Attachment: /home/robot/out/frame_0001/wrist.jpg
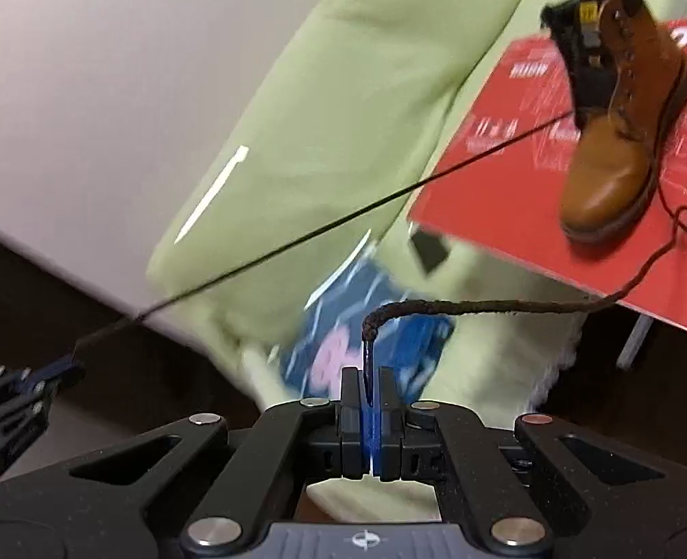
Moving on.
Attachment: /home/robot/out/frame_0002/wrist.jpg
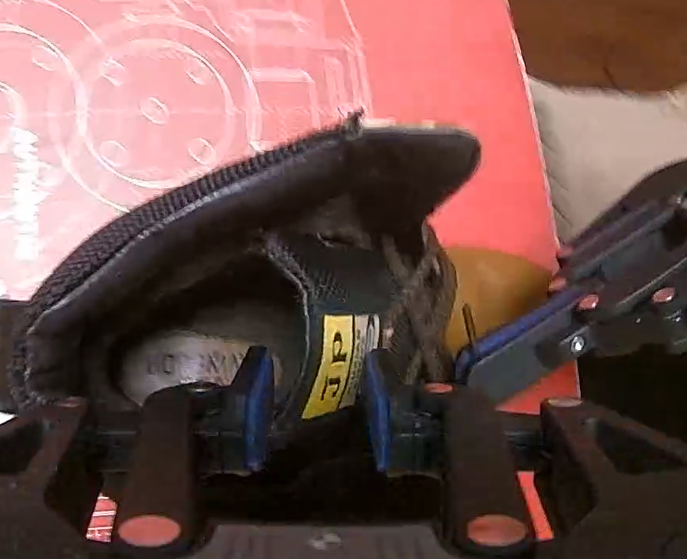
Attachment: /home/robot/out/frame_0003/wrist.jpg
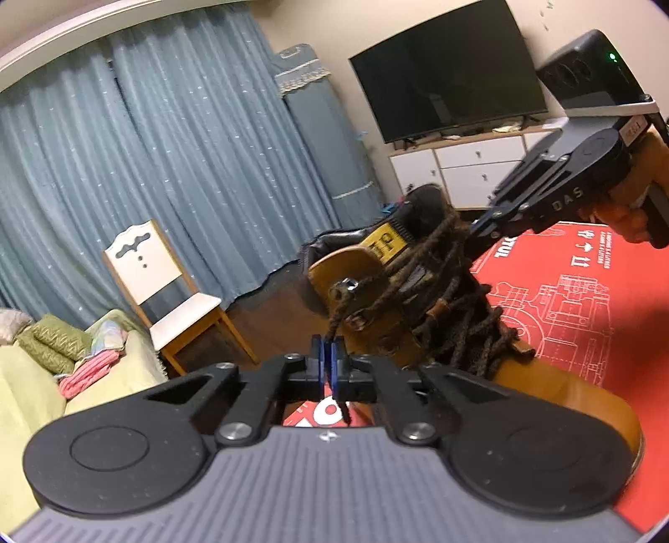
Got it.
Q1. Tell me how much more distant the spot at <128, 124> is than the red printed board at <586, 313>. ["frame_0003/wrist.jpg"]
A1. 148.5 centimeters.

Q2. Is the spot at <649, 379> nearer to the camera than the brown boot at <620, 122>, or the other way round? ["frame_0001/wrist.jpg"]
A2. The brown boot at <620, 122> is closer.

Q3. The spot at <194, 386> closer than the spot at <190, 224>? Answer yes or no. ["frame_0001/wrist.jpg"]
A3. No

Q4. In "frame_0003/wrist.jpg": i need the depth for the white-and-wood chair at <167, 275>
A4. It's 164.9 centimeters away.

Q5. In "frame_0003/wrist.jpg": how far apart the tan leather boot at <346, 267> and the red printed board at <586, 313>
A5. Straight line: 27.3 centimeters.

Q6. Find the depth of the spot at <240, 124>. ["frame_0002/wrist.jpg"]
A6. 31.6 centimeters, roughly.

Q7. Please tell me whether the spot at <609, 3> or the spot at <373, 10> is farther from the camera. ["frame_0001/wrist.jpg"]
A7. The spot at <373, 10> is more distant.

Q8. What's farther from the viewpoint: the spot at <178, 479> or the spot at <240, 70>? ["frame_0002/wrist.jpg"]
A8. The spot at <240, 70> is the more distant one.

